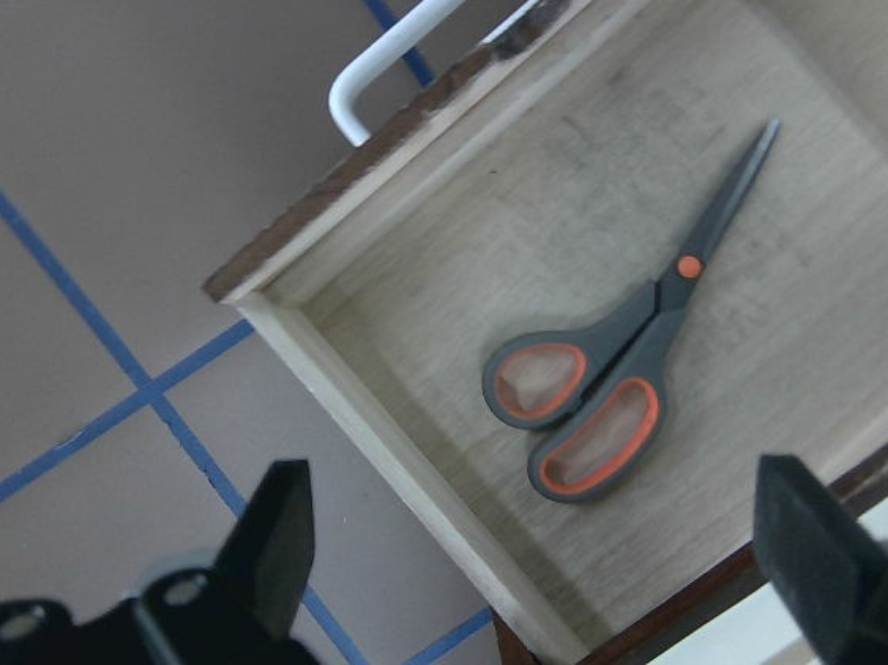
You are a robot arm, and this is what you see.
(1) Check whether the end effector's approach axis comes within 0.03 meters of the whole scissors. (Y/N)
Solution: N
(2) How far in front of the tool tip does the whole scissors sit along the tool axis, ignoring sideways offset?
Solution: ~0.16 meters
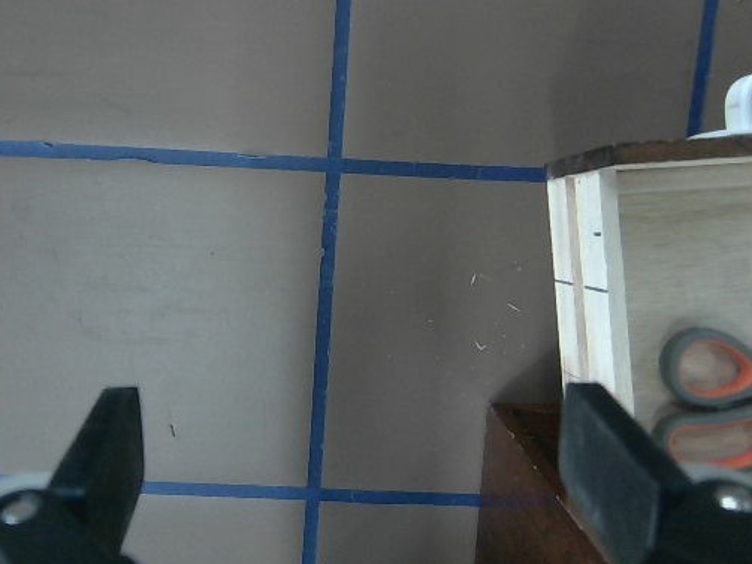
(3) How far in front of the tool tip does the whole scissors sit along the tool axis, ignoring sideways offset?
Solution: ~0.20 meters
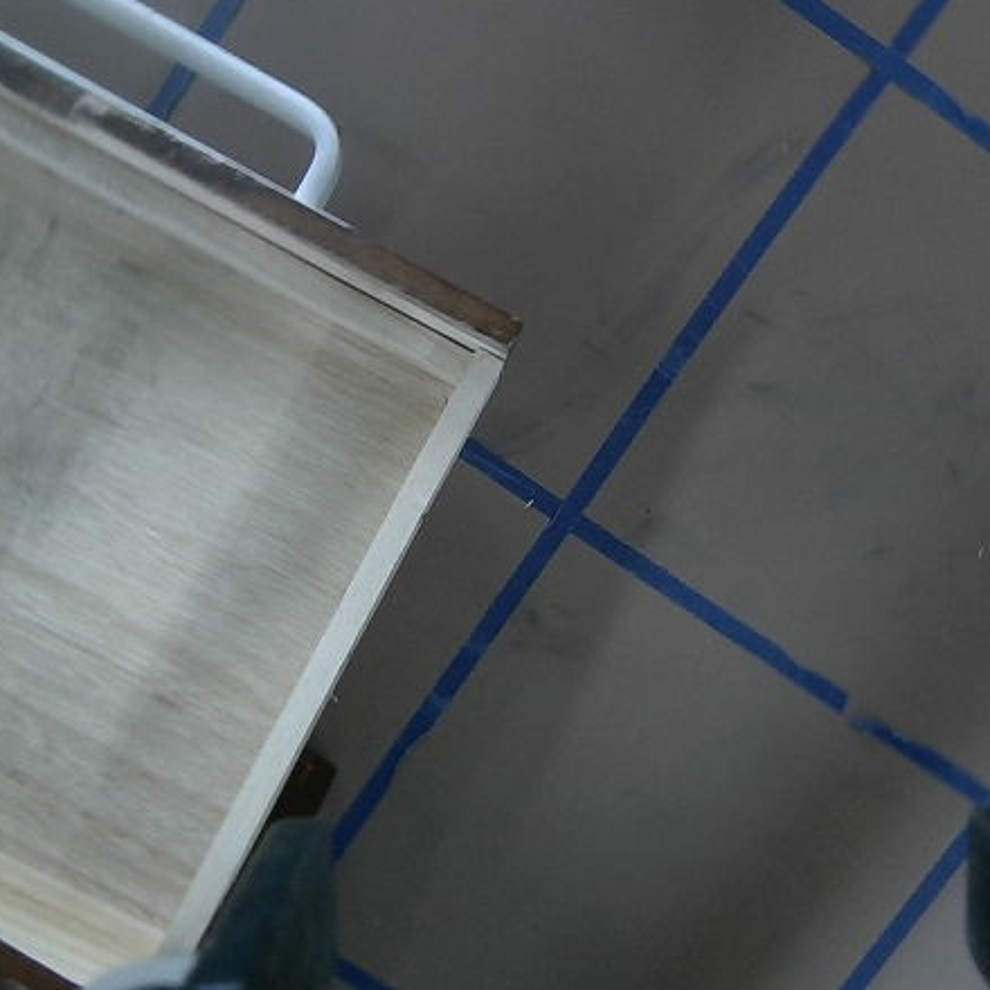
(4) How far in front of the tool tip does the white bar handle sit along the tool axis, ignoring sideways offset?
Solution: ~0.18 meters
